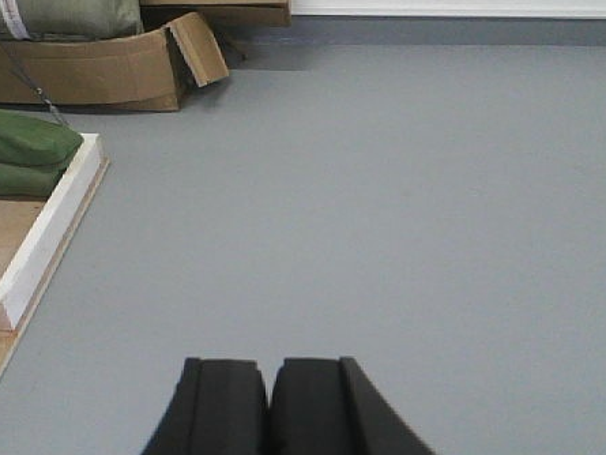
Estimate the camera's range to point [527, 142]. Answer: approx. 6.4 ft
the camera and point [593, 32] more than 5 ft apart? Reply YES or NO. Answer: YES
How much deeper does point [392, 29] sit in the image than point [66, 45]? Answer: approx. 1.9 ft
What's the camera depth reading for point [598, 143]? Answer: approx. 6.4 ft
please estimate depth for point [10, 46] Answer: approx. 6.4 ft
